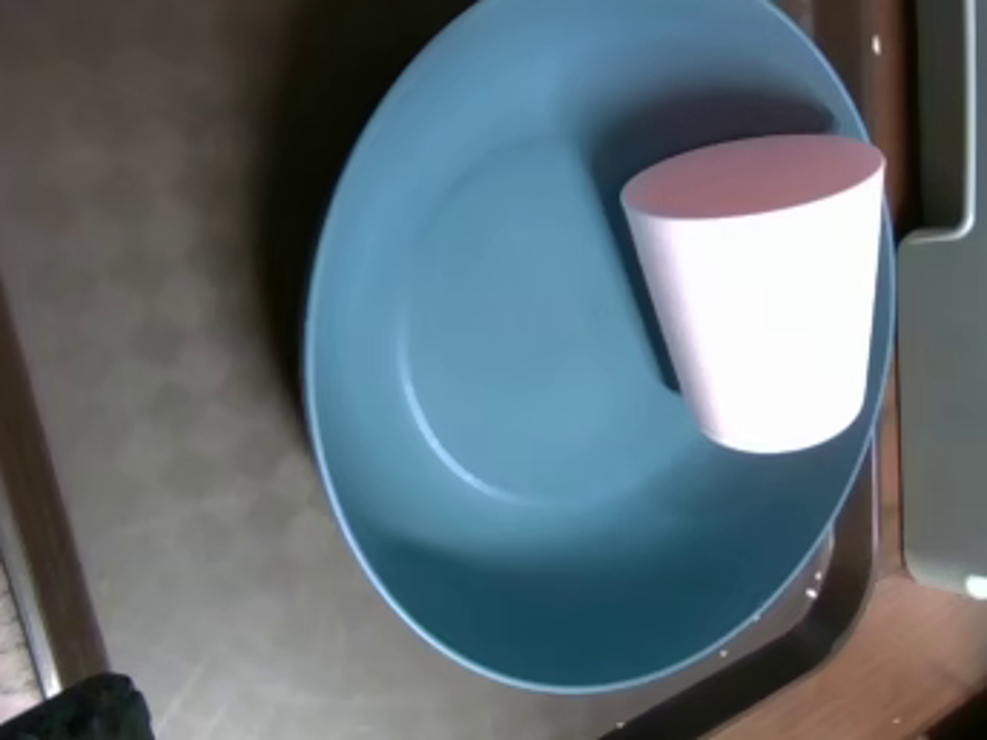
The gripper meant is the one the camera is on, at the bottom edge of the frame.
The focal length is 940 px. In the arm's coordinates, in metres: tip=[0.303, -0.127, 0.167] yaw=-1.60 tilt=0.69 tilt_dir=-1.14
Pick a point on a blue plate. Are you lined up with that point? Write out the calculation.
Blue plate: pixel (575, 543)
Going straight down, the gripper lands at: (172, 429)
Offset right in the picture ≈ 0.121 m
Offset up in the picture ≈ -0.052 m
Picture right, in the arm's axes = (cos(yaw), sin(yaw)) = (cos(-1.60), sin(-1.60)) = (-0.029, -1.000)
Picture up, in the arm's axes = (-sin(yaw), cos(yaw)) = (1.000, -0.029)
Move = offset right · picture right + offset up · picture up = 0.121 · (-0.029, -1.000) + (-0.052) · (1.000, -0.029) = (-0.056, -0.119) m
Target = tip + move = (0.303, -0.127) + (-0.056, -0.119) = (0.247, -0.246) m
Length of the move = √((-0.056)² + (-0.119)²) = 0.132 m
Lined up (within 0.02 m)? 0.132 ≥ 0.02, so no
